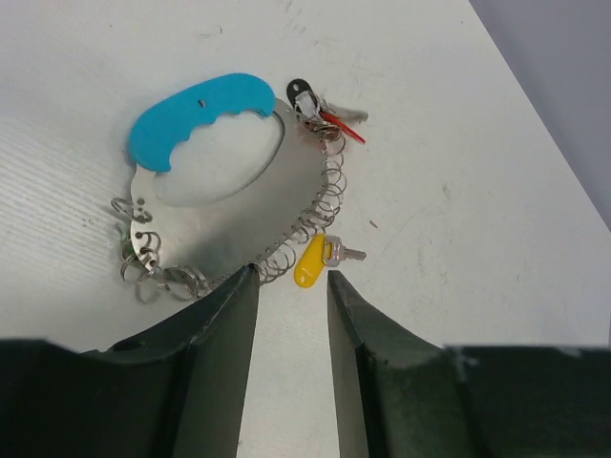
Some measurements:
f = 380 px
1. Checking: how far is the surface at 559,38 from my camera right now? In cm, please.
49.4
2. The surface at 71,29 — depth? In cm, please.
20.8
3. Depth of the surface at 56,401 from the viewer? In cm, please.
3.8
